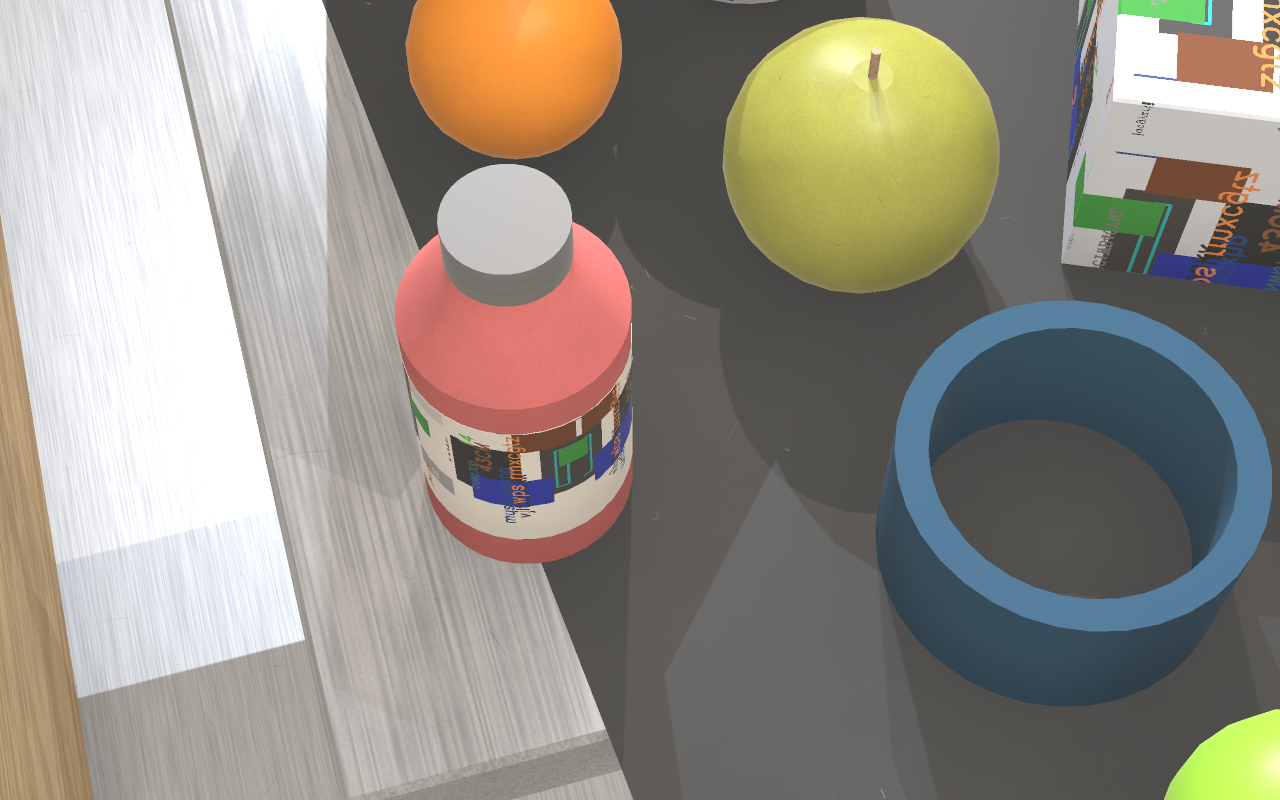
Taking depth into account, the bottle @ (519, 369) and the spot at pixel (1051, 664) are 15.1 cm apart.
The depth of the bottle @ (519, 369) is 47.2 cm.
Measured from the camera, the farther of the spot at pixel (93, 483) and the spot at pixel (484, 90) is the spot at pixel (93, 483).
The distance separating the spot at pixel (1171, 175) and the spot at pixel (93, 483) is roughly 100.7 cm.
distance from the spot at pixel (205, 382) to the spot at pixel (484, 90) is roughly 91.8 cm
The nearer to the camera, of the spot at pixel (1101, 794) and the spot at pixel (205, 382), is the spot at pixel (1101, 794).
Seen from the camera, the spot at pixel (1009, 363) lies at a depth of 54.0 cm.
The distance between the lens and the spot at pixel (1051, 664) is 50.6 cm.
